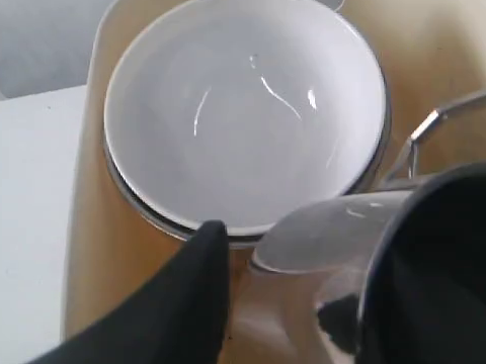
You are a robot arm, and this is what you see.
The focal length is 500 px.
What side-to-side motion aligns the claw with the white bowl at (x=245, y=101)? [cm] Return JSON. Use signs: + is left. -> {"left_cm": 2.2}
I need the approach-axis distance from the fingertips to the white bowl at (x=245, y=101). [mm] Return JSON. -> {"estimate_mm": 102}
